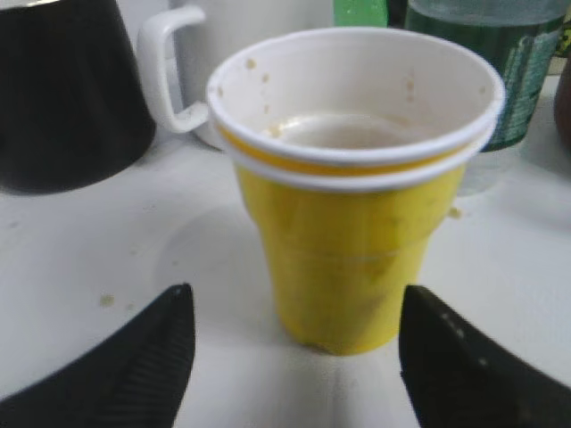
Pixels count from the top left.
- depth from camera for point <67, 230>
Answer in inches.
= 7.7
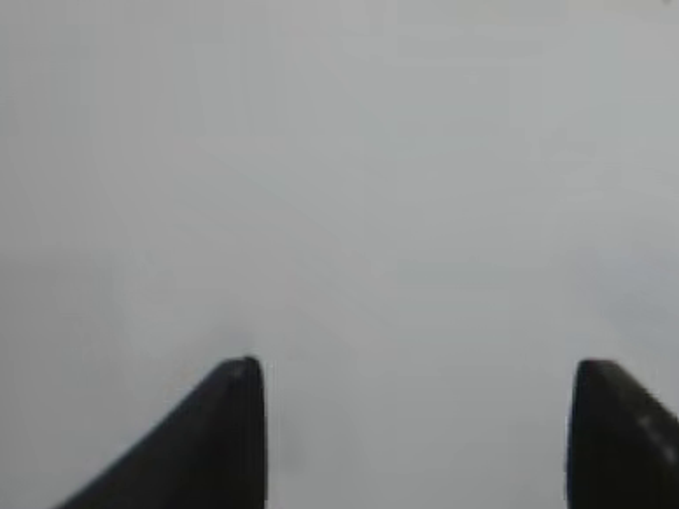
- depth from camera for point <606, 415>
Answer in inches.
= 3.9
